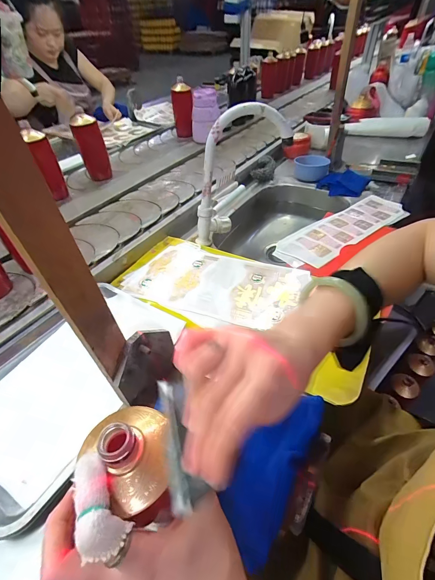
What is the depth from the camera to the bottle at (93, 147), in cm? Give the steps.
Edges: (80, 113), (103, 181)
Actual span parallel to the image plane ≈ 22.1 cm
Span in pixels = √((103 - 80)² + (181 - 113)²) = 72 px
Focal length ≈ 290 px
Depth = focal length · actual span / span in pixels = 290 · 22.1 / 72 = 89.0 cm
